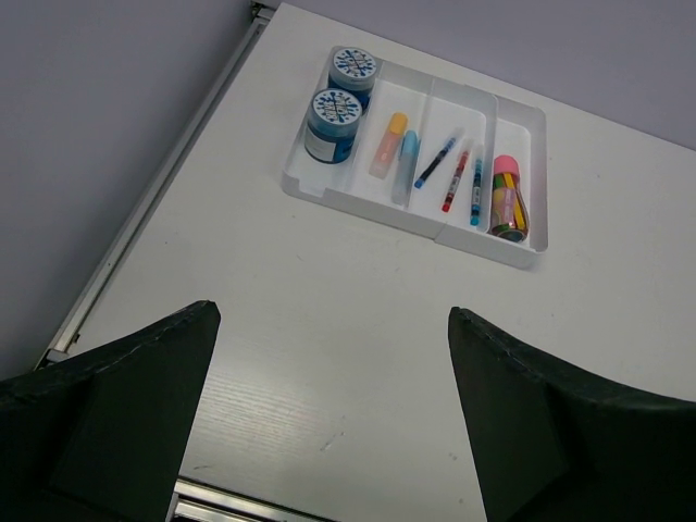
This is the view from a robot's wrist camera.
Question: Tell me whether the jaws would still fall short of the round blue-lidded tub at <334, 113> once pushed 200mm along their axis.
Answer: Yes.

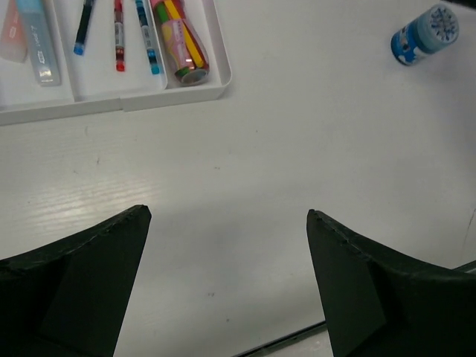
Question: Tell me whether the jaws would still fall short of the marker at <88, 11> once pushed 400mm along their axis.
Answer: No.

